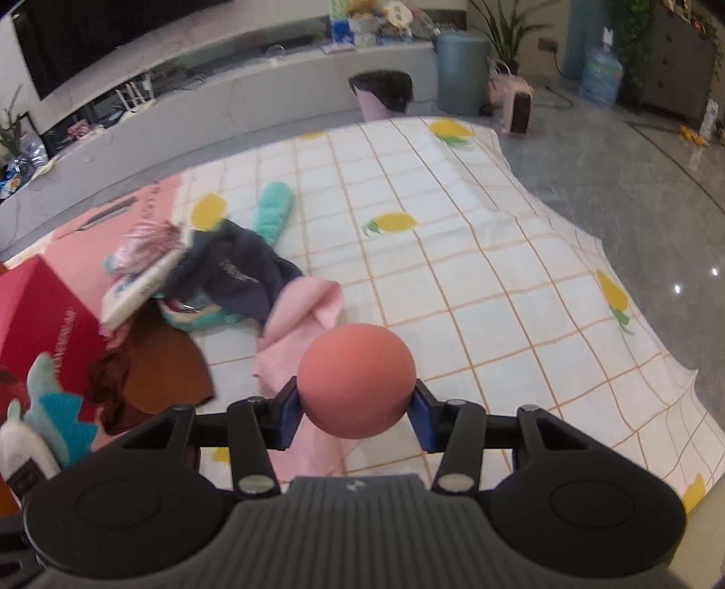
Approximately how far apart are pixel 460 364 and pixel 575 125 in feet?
5.886

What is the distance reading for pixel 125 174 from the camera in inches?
55.17

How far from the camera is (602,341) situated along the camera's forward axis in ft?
0.720

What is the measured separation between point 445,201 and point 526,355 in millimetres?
175

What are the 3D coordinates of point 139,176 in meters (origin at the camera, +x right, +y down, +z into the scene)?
(-1.123, -0.669, 1.401)

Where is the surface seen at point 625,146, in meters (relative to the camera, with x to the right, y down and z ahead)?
(1.374, -0.818, 1.193)

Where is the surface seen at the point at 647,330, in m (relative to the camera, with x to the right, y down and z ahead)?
(0.276, 0.024, 0.236)

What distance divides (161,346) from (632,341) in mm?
412

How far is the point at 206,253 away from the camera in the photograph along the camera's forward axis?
0.223 m

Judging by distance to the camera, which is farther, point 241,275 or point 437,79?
point 437,79

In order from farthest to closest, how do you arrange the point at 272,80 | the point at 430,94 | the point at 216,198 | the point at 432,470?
the point at 430,94
the point at 272,80
the point at 216,198
the point at 432,470

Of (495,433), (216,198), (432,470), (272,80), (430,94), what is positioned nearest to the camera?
(495,433)

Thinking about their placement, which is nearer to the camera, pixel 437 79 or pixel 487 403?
pixel 487 403

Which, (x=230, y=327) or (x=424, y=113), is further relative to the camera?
(x=424, y=113)

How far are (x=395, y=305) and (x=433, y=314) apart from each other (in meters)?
0.031

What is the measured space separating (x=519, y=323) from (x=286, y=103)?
154.8cm

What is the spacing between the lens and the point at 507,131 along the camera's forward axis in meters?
1.202

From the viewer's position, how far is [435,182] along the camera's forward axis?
0.346 meters

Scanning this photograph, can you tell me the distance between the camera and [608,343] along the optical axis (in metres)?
0.218

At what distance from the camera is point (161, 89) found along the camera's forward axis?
1.283 m

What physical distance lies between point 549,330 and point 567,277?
62 mm

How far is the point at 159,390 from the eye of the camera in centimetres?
23.4

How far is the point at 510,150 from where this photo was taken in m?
1.147
